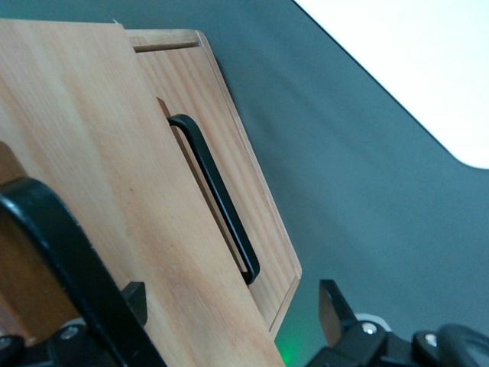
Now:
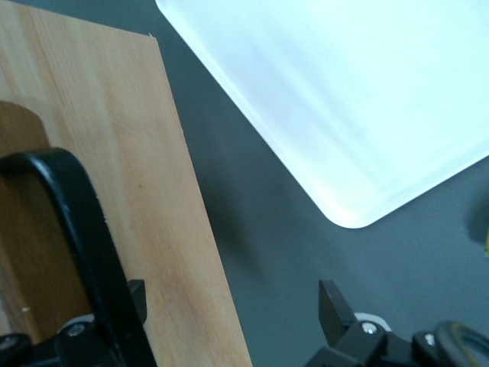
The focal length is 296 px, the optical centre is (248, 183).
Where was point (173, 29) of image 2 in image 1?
out of view
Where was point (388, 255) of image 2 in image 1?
out of view
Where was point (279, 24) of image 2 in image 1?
out of view
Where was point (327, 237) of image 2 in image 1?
[448, 184]
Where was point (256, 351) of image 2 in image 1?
hidden
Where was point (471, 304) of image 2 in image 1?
out of view
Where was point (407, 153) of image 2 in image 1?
out of view
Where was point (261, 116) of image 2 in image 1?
[359, 42]
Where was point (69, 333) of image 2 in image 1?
on the gripper
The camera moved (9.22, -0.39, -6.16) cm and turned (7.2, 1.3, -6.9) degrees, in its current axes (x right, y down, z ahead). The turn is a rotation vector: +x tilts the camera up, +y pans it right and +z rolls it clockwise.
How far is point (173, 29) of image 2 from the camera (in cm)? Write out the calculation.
In image 1: out of view, so can't triangulate
Depth ≈ 36.8 cm
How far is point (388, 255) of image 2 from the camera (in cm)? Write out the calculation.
In image 1: out of view, so can't triangulate
Depth ≈ 32.0 cm
